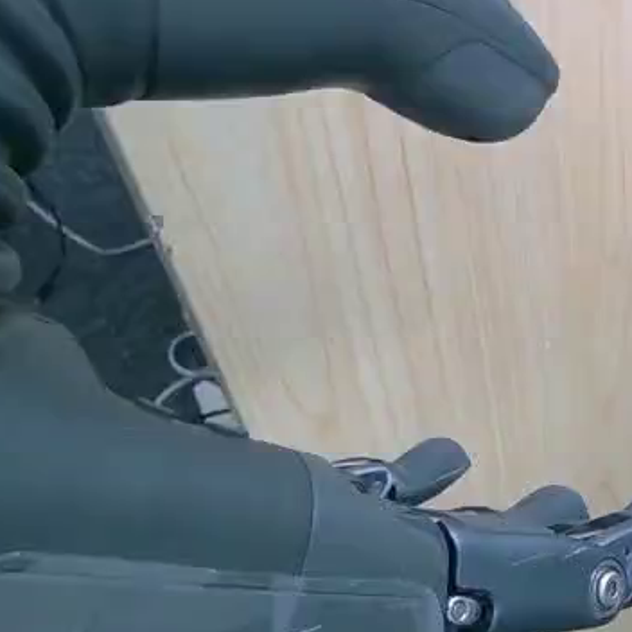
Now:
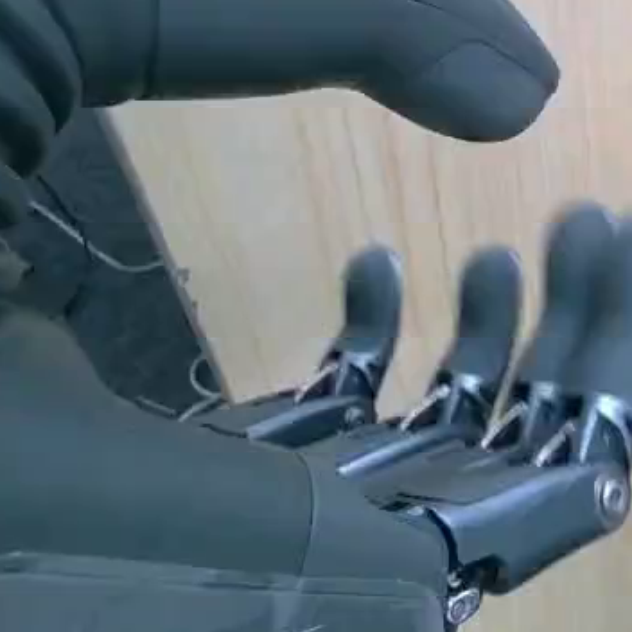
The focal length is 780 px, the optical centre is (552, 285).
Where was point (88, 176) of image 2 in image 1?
[59, 159]
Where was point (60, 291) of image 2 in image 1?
[36, 277]
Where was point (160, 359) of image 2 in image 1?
[139, 341]
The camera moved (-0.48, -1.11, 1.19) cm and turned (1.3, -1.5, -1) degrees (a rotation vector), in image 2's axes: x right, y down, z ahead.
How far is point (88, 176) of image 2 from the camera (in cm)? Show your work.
In image 1: (59, 159)
Lens distortion: small
With the camera's turn undone = (59, 159) rotated by (-1.3, 1.5, 1) degrees = (91, 171)
Parallax in y = 171 - 176 = -5 px, too small to triangulate
Estimated depth ≈ 139.2 cm
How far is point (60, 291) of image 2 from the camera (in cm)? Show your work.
In image 1: (36, 277)
Lens distortion: small
With the camera's turn undone = (36, 277) rotated by (-1.3, 1.5, 1) degrees = (65, 286)
Parallax in x = 65 - 60 = 5 px, too small to triangulate
Estimated depth ≈ 119.8 cm
